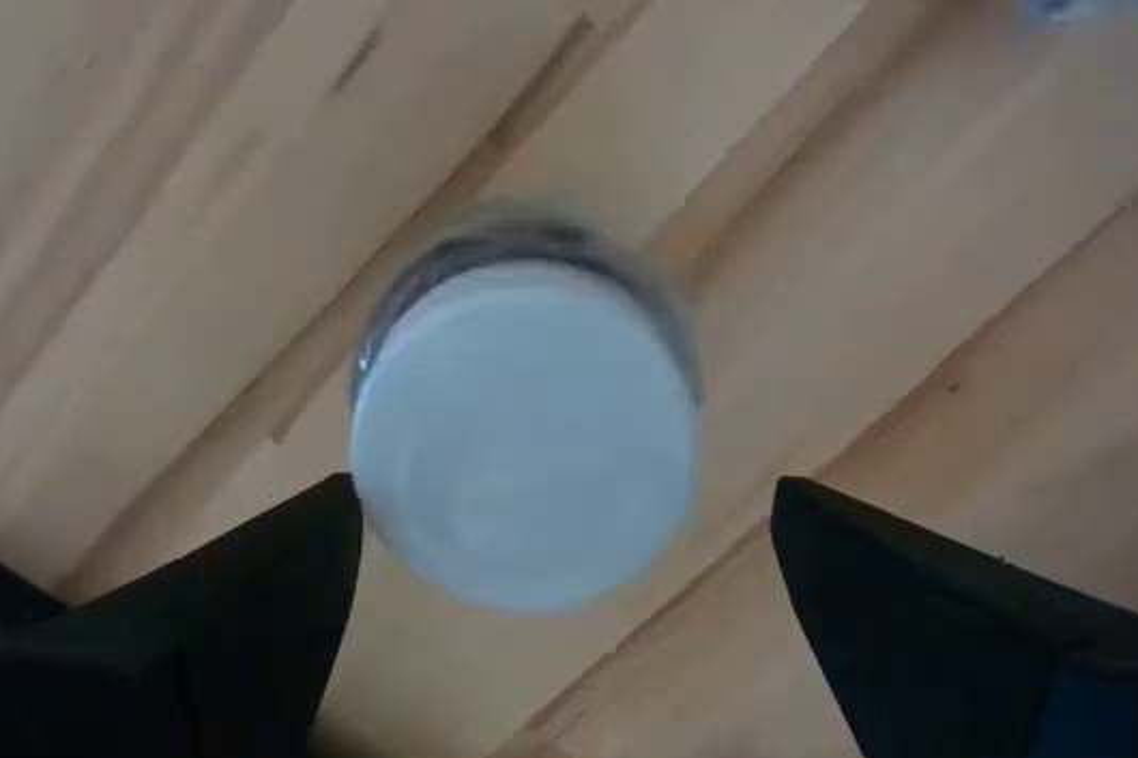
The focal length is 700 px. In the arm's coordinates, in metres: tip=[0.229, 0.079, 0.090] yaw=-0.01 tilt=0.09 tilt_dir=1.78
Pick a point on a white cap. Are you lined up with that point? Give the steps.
White cap: at (524, 456)
Going straight down, the gripper lands at: (582, 514)
Gap right in the image ≈ -0.009 m
Gap up in the image ≈ 0.014 m
Image right, in the arm's axes = (cos(yaw), sin(yaw)) = (cos(-0.01), sin(-0.01)) = (1.000, -0.010)
Image up, in the arm's axes = (-sin(yaw), cos(yaw)) = (0.010, 1.000)
Move = gap right * image right + gap up * image up = -0.009 * (1.000, -0.010) + 0.014 * (0.010, 1.000) = (-0.009, 0.014) m
Target = tip + move = (0.229, 0.079) + (-0.009, 0.014) = (0.220, 0.093) m
Length of the move = sqrt((-0.009)^2 + 0.014^2) = 0.017 m
Lined up (within 0.02 m)? 0.017 < 0.02, so yes
